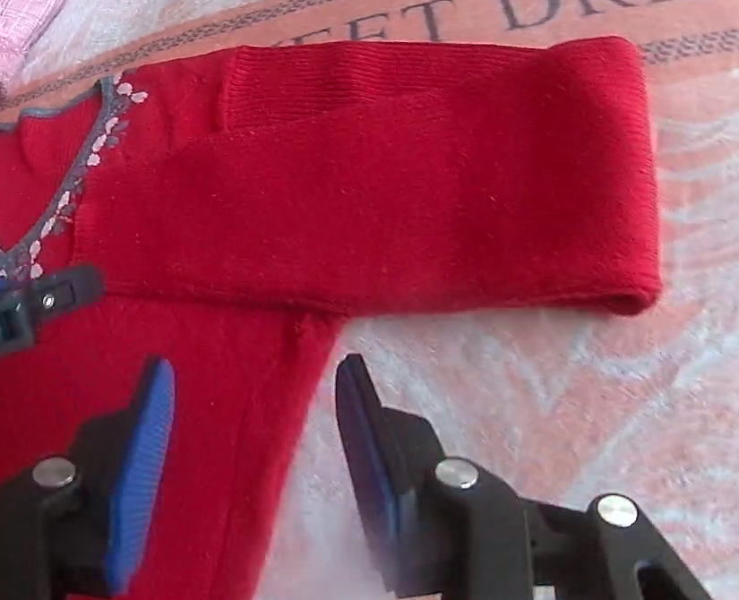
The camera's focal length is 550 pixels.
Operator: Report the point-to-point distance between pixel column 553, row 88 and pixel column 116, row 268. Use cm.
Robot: 23.0
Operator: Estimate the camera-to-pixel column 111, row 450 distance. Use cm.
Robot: 8.4
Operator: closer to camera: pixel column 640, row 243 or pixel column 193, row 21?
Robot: pixel column 640, row 243
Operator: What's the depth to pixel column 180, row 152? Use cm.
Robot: 27.8
